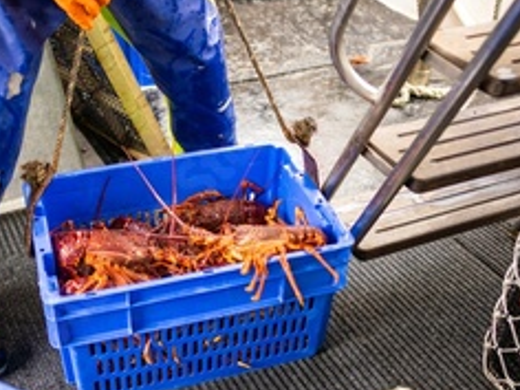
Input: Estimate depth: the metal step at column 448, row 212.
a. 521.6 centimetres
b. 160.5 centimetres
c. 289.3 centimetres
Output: b. 160.5 centimetres
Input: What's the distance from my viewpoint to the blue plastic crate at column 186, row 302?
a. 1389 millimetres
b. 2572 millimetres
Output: a. 1389 millimetres
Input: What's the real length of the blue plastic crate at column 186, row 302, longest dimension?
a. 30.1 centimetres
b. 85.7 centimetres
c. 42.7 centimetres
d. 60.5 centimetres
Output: d. 60.5 centimetres
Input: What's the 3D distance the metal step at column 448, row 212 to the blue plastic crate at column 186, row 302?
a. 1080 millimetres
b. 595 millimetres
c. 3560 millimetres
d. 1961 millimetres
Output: b. 595 millimetres
